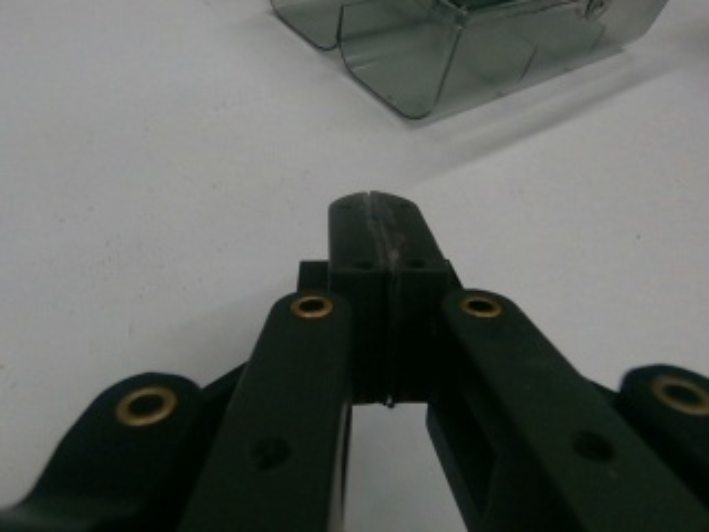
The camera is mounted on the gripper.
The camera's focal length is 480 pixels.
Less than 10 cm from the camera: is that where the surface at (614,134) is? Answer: No.
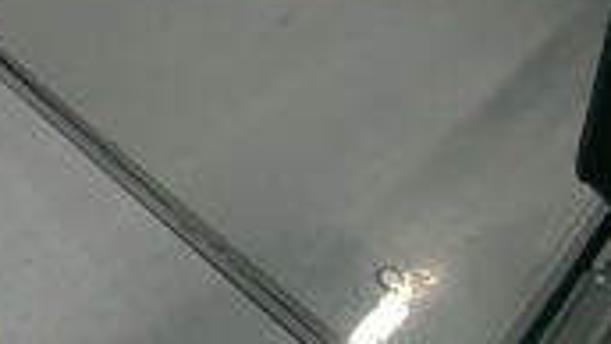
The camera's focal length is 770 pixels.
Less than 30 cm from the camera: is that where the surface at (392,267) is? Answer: Yes.
